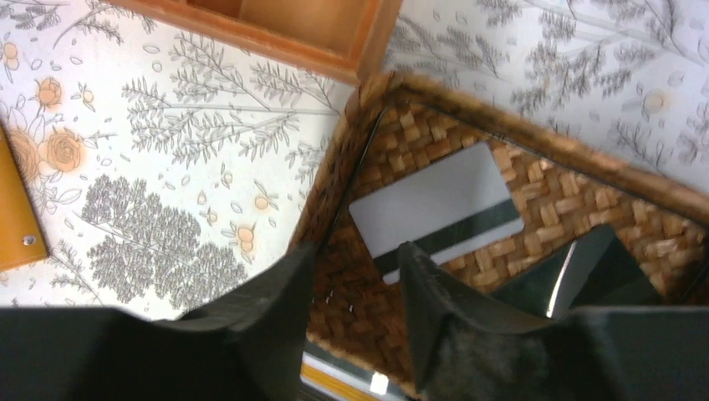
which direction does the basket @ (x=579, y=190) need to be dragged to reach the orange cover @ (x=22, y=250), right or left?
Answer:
left
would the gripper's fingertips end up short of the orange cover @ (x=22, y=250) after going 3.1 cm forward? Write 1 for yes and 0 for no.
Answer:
1
